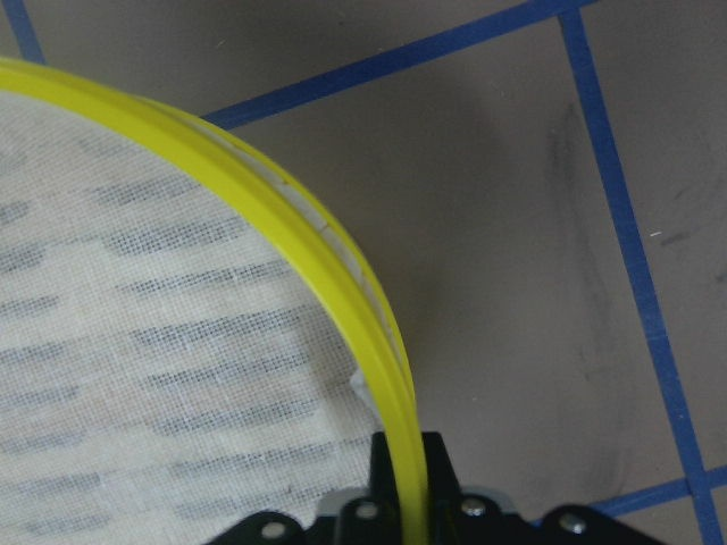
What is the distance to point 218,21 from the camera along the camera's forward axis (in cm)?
24.1

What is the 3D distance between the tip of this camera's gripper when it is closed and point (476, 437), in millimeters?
109

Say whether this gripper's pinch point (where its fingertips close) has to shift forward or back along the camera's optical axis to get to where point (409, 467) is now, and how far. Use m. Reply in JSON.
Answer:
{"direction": "back", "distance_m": 0.038}

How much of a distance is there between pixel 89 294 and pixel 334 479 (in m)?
0.089

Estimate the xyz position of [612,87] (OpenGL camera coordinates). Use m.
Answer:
(0.110, 0.082, -0.238)

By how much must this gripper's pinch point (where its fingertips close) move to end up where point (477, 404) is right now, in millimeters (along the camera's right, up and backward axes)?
(41, -6, -96)

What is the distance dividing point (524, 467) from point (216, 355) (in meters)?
0.177

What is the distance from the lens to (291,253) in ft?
0.366

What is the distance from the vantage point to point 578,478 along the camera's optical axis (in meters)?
0.258

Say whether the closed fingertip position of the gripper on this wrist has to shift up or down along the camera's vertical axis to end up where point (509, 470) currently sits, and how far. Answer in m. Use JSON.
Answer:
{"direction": "down", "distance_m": 0.039}

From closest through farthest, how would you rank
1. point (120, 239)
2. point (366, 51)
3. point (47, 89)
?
point (47, 89) → point (120, 239) → point (366, 51)

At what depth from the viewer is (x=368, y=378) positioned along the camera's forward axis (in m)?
0.118

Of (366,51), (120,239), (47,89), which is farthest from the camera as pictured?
(366,51)

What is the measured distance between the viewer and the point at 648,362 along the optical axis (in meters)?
0.250

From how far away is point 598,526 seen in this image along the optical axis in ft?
0.339

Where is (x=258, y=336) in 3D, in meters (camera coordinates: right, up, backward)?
(-0.032, -0.019, -0.149)

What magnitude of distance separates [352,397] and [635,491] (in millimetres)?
188

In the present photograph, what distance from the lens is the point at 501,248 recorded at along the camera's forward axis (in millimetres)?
247

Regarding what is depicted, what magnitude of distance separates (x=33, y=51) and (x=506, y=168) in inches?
9.00

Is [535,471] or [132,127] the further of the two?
[535,471]

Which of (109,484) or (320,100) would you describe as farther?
(320,100)

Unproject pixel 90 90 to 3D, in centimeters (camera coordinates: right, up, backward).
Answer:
(-5.9, 3.8, -11.0)

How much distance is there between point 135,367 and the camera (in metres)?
0.152

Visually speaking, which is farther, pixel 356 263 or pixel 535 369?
pixel 535 369

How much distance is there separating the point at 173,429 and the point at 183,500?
2.3cm

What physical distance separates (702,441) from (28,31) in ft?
1.235

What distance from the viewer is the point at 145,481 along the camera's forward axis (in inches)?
6.26
